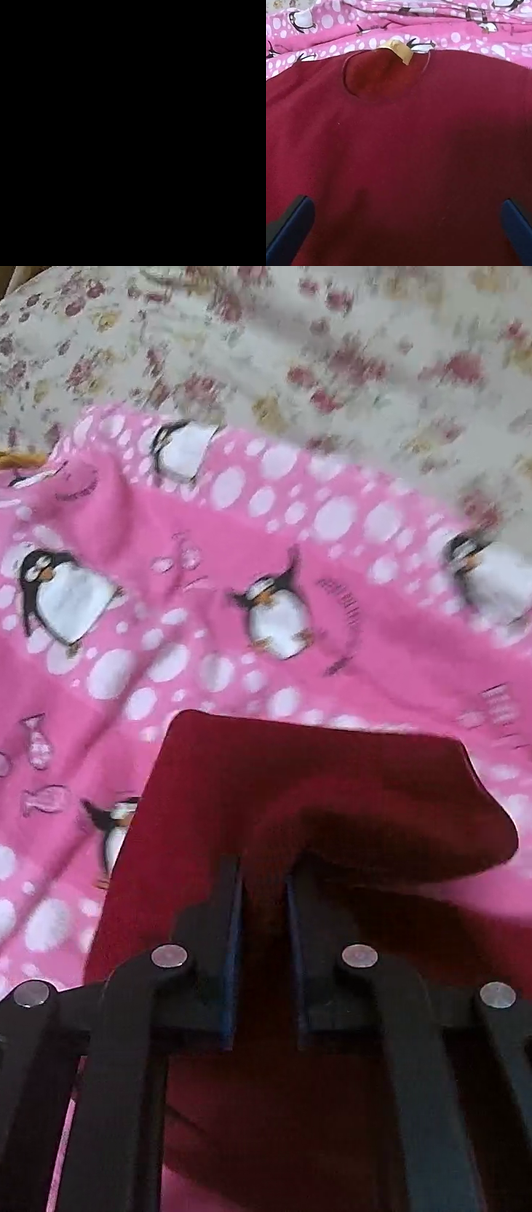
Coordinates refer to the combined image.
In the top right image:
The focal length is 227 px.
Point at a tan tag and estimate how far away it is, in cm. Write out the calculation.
Position in the image: (401, 51)
Opposite edges: (385, 42), (411, 58)
Span in the image = √((411 − 385)² + (58 − 42)²) = 31 px
Physical span ≈ 3.4 cm
Distance from the camera = focal length × physical span ÷ span in the image = 227 × 3.4 ÷ 31 = 24.9 cm
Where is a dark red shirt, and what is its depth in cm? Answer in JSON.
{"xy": [408, 147], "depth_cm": 17.3}
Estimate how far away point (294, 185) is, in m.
0.166
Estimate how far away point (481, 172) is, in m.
0.147
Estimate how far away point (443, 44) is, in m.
0.278
